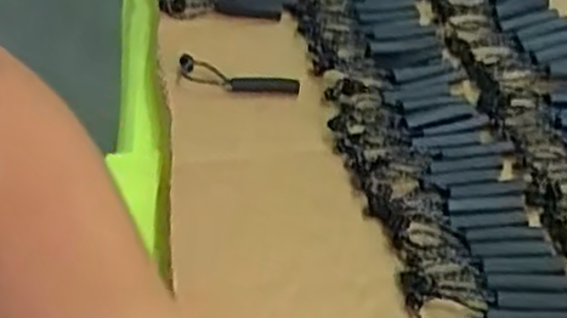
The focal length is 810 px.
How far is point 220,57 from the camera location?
1.498 ft

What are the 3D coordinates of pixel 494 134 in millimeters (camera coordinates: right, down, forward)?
(109, -13, 413)

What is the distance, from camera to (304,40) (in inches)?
18.49

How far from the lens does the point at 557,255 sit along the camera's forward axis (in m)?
0.36

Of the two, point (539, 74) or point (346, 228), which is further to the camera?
point (539, 74)

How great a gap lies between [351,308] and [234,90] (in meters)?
0.15

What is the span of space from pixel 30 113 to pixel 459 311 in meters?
0.20

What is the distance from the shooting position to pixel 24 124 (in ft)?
1.05

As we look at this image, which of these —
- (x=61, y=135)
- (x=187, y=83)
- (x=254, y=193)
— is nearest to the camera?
(x=61, y=135)

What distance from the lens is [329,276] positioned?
364 millimetres

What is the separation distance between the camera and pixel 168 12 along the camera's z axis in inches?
19.18

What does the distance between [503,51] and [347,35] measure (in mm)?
89

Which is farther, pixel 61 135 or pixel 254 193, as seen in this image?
pixel 254 193

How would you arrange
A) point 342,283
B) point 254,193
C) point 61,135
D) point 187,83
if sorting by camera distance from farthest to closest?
point 187,83
point 254,193
point 342,283
point 61,135

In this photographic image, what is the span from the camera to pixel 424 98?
16.69 inches

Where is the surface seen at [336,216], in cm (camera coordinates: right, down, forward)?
(2.6, 2.8, 39.0)

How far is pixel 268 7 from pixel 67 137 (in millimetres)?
198

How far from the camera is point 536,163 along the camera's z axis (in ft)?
1.31

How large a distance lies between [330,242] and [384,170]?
46 mm

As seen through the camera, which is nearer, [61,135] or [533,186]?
[61,135]

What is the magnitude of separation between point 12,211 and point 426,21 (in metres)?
0.27

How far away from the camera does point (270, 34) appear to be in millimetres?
475

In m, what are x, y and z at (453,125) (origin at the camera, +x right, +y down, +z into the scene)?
(0.087, -0.017, 0.410)
